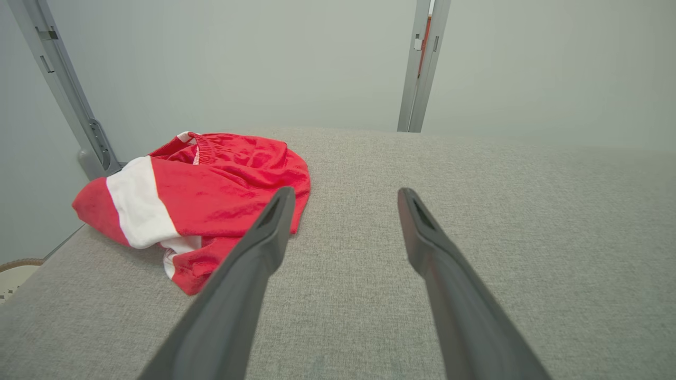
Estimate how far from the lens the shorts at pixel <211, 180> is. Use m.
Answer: Depth: 0.252 meters.
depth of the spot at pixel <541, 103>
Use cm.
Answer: It's about 69.7 centimeters away.
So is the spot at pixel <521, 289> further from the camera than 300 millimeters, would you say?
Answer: No
